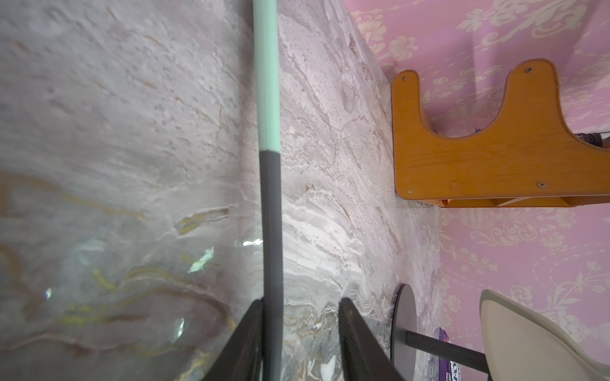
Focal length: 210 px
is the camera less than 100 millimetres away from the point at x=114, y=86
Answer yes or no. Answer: Yes.
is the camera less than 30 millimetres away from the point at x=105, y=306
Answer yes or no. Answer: No.
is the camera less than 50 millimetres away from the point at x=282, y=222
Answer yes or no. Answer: No.
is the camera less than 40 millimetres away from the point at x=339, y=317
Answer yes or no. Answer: No.
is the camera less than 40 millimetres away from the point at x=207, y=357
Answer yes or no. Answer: No.
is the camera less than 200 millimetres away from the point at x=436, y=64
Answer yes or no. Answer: No.
